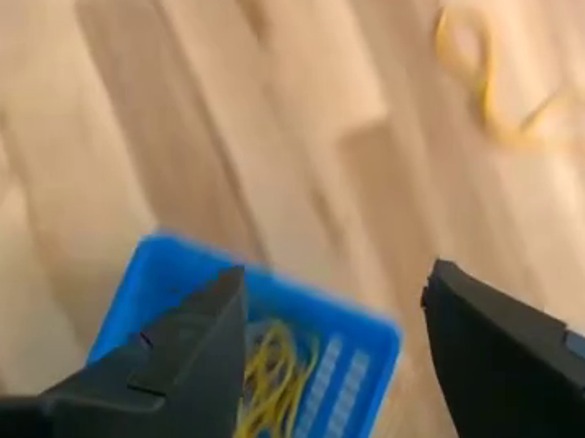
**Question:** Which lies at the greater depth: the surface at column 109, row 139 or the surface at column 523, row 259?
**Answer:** The surface at column 523, row 259 is the more distant one.

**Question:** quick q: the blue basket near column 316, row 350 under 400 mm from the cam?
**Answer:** Yes.

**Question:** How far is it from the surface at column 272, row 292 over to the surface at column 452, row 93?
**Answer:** They're about 155 mm apart.

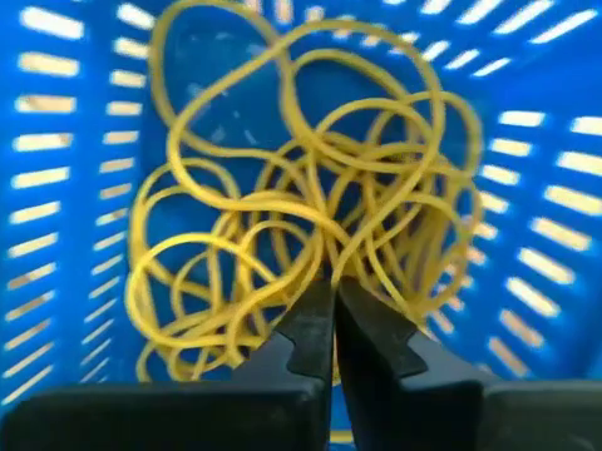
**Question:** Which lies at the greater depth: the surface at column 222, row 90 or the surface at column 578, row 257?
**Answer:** The surface at column 222, row 90 is the more distant one.

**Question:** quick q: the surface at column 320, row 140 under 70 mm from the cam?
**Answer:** No.

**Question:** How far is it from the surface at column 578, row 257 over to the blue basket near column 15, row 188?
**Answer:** They're about 103 mm apart.

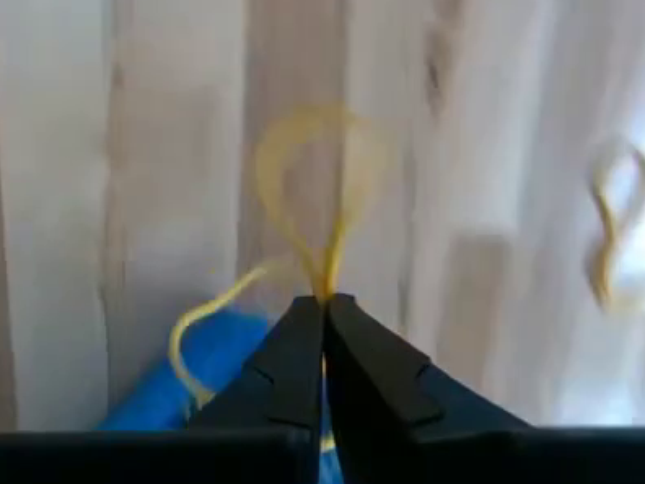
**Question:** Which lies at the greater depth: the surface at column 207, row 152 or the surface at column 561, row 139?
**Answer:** The surface at column 561, row 139 is the more distant one.

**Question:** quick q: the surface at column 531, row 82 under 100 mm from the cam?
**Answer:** No.

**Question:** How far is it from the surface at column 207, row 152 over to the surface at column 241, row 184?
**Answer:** They're about 19 mm apart.

